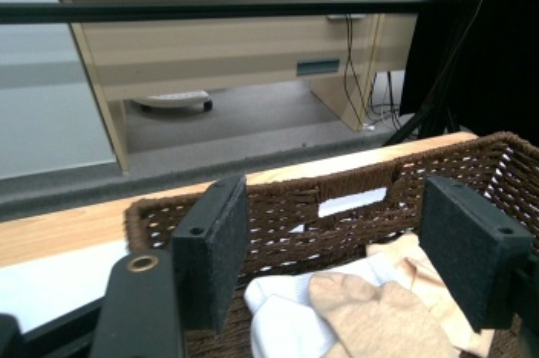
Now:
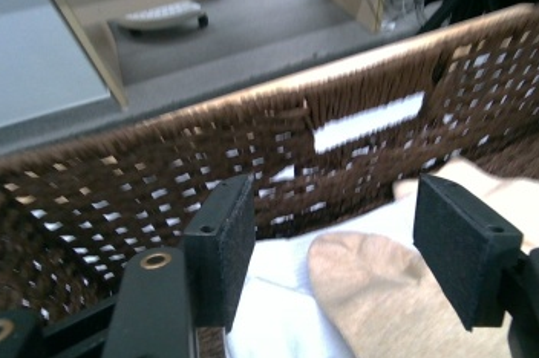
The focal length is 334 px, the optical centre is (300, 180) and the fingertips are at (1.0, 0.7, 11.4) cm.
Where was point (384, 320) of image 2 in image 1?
[356, 318]
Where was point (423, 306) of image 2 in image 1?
[380, 313]
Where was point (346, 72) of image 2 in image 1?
[341, 170]
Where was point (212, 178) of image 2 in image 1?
[255, 226]
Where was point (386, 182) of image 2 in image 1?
[361, 244]
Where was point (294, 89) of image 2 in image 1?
[312, 178]
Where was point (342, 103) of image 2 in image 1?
[337, 188]
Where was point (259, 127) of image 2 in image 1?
[288, 198]
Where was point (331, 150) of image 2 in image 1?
[328, 216]
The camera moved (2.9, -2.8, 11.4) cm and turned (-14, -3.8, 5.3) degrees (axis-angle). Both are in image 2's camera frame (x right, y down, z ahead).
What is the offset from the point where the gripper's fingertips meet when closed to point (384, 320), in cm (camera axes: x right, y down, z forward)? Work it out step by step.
Match in image 1: (356, 318)
Lens distortion: small
Without the rotation = (356, 318) rotated by (14, 3.8, -5.3) degrees = (383, 225)
Disparity in y = 225 - 320 = -95 px
Pixels from centre = 225 - 180 = 45 px
Depth = (focal length * move down - pixels from centre * move ahead) / disparity = (334 * (-2.8) - 45 * 11.4) / (-95) = (-935.2 - 513) / (-95) = -1448.2 / (-95) = 15.2 cm
Right of the camera = (x - centre x) * depth / focal length = (384 - 300) * 15.2 / 334 = 3.8 cm
Down from the camera = (y - centre y) * depth / focal length = (320 - 180) * 15.2 / 334 = 6.4 cm
Offset = (right, down, depth) - fingertips = (3.8, 6.4, 15.2) - (1.0, 0.7, 11.4) = (2.8, 5.7, 3.8) cm
Between the fingers? no
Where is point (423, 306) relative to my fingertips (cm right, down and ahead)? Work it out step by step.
Match in image 1: (380, 313)
Lens distortion: small
Without the rotation = (380, 313) rotated by (14, 3.8, -5.3) degrees = (406, 218)
Disparity in y = 218 - 306 = -88 px
Pixels from centre = 218 - 180 = 38 px
Depth = (focal length * move down - pixels from centre * move ahead) / disparity = (334 * (-2.8) - 38 * 11.4) / (-88) = (-935.2 - 433.2) / (-88) = -1368.4 / (-88) = 15.6 cm
Right of the camera = (x - centre x) * depth / focal length = (423 - 300) * 15.6 / 334 = 5.7 cm
Down from the camera = (y - centre y) * depth / focal length = (306 - 180) * 15.6 / 334 = 5.9 cm
Offset = (right, down, depth) - fingertips = (5.7, 5.9, 15.6) - (1.0, 0.7, 11.4) = (4.7, 5.2, 4.2) cm
Between the fingers? no
